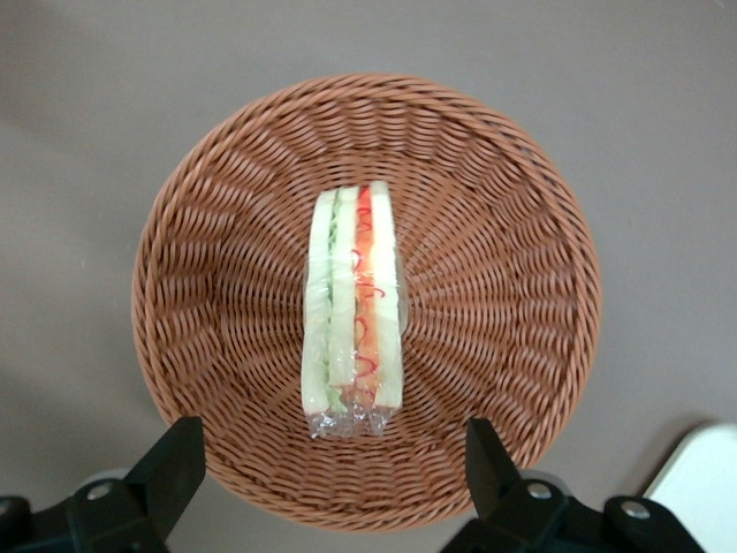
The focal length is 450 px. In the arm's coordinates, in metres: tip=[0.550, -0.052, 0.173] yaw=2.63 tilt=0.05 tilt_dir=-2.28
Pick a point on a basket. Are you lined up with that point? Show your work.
Basket: pixel (219, 230)
Spot straight below the gripper: (343, 385)
Offset right in the picture ≈ -0.089 m
Offset up in the picture ≈ 0.072 m
Picture right, in the arm's axes = (cos(yaw), sin(yaw)) = (cos(2.63), sin(2.63)) = (-0.872, 0.490)
Picture up, in the arm's axes = (-sin(yaw), cos(yaw)) = (-0.490, -0.872)
Move = offset right × picture right + offset up × picture up = -0.089 × (-0.872, 0.490) + 0.072 × (-0.490, -0.872) = (0.042, -0.106) m
Target = tip + move = (0.550, -0.052) + (0.042, -0.106) = (0.592, -0.158) m
Distance to move = √(0.042² + (-0.106)²) = 0.114 m
Lined up (within 0.02 m)? 0.114 ≥ 0.02, so no
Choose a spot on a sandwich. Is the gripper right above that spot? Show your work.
Sandwich: pixel (352, 302)
Spot straight below the gripper: (343, 385)
Offset right in the picture ≈ 0.004 m
Offset up in the picture ≈ 0.034 m
Picture right, in the arm's axes = (cos(yaw), sin(yaw)) = (cos(2.63), sin(2.63)) = (-0.872, 0.490)
Picture up, in the arm's axes = (-sin(yaw), cos(yaw)) = (-0.490, -0.872)
Move = offset right × picture right + offset up × picture up = 0.004 × (-0.872, 0.490) + 0.034 × (-0.490, -0.872) = (-0.020, -0.028) m
Target = tip + move = (0.550, -0.052) + (-0.020, -0.028) = (0.530, -0.080) m
Distance to move = √((-0.020)² + (-0.028)²) = 0.034 m
Lined up (within 0.02 m)? 0.034 ≥ 0.02, so no
